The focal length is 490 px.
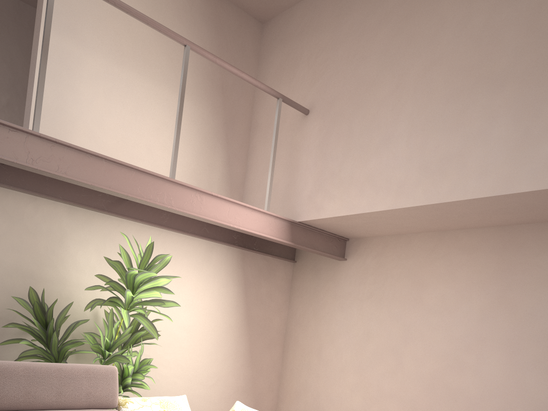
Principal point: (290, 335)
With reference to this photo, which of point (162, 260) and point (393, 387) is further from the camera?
point (393, 387)

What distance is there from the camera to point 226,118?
4.55 meters

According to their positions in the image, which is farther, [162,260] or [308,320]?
[308,320]

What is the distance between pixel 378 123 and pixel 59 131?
2.36 meters

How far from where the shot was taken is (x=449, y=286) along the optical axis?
3.83 m

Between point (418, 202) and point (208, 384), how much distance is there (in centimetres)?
247

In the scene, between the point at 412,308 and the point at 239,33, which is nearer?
the point at 412,308

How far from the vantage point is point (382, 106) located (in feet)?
11.8

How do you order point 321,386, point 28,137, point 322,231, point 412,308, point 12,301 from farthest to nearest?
1. point 321,386
2. point 322,231
3. point 412,308
4. point 12,301
5. point 28,137

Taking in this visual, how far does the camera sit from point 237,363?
4749 millimetres

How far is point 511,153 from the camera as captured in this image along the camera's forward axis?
2.86 metres

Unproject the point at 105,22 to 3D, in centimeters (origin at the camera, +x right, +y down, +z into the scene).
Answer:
(-143, -241, 374)

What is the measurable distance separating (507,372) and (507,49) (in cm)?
207

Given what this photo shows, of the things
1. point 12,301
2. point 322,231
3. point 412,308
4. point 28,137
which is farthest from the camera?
point 322,231

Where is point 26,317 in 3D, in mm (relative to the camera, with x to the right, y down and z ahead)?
(-1710, -117, 3143)

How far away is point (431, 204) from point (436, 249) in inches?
29.9

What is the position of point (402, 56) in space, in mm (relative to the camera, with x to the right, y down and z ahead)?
(809, -2009, 3497)

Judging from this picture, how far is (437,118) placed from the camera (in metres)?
3.25

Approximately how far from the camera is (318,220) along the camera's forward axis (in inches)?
158

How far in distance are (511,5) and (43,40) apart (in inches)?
109

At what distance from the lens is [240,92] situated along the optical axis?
4635mm

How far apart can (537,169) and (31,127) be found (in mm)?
3358

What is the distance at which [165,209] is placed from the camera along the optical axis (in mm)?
3363
